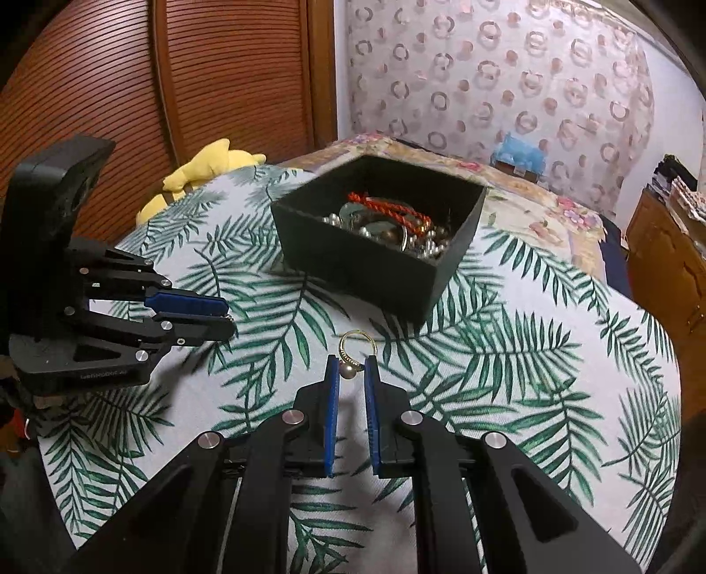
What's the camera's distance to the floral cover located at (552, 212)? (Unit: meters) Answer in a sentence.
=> From the viewpoint of this photo, the floral cover located at (552, 212) is 0.860 m away.
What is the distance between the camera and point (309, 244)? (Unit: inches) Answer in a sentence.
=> Point (309, 244) lies at roughly 7.3 in from the camera.
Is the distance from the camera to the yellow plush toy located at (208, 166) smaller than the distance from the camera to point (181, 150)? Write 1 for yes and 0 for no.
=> 1
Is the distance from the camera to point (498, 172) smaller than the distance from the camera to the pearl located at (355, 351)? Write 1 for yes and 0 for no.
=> 0
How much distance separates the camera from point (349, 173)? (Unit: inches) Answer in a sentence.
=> Looking through the camera, point (349, 173) is about 9.5 in away.
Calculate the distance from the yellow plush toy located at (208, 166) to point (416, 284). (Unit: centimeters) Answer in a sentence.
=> A straight line from the yellow plush toy located at (208, 166) to point (416, 284) would be 67.0 cm long.
